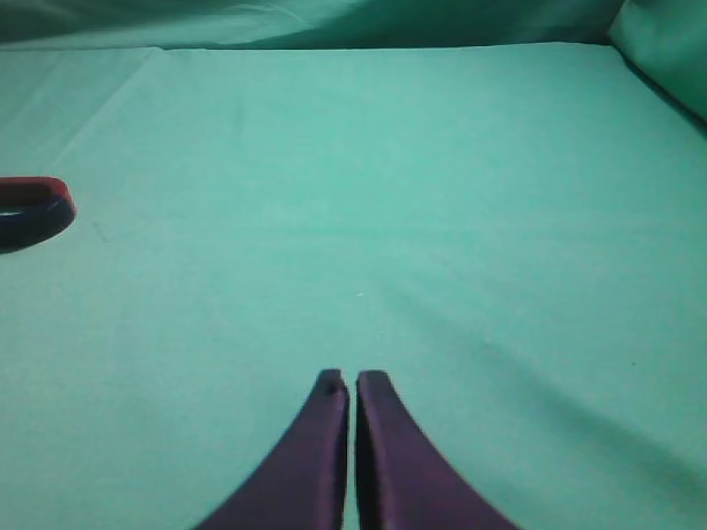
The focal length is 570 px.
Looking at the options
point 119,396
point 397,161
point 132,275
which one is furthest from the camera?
point 397,161

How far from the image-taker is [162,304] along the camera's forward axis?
32.9 cm

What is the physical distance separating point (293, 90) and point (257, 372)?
32.2 centimetres

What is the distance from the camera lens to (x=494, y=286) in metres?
0.34

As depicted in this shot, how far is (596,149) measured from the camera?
0.44 metres

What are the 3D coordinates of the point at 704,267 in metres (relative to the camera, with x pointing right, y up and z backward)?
(0.210, -0.002, -0.344)

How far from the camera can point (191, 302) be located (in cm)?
33.0

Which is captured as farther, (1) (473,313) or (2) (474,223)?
(2) (474,223)

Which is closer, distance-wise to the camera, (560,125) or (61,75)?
(560,125)

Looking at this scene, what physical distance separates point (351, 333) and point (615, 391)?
0.13 m

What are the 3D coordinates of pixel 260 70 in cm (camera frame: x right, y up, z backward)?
(-9.3, 19.6, -56.5)

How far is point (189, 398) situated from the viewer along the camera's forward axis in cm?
28.2

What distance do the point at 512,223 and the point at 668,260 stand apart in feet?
0.31

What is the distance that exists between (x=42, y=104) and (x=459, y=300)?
43.0 cm

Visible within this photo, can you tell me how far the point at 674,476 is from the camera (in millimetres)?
251

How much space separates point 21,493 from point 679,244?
37.9cm

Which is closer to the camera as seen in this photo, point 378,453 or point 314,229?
point 378,453

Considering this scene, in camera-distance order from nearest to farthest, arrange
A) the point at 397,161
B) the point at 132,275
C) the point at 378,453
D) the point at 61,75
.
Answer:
the point at 378,453, the point at 132,275, the point at 397,161, the point at 61,75

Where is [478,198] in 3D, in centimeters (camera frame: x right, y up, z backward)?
(8.8, 4.7, -39.8)

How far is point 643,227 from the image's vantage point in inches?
14.63

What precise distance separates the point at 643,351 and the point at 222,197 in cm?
28.3

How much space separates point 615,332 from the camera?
1.014ft

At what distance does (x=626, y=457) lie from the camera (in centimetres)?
25.8
